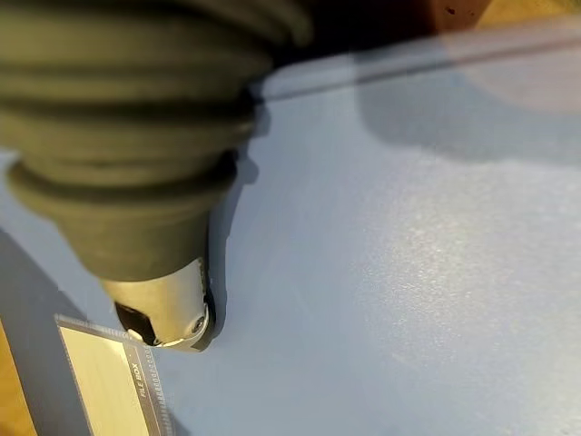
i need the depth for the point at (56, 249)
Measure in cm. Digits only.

17.2

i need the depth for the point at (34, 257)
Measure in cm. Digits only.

17.8

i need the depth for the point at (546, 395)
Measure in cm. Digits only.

7.7

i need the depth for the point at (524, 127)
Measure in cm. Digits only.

6.4

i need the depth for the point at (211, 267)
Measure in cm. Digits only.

12.7

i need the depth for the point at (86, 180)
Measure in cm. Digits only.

8.5

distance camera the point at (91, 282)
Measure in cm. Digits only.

16.9

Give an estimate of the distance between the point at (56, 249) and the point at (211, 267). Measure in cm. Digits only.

11.4

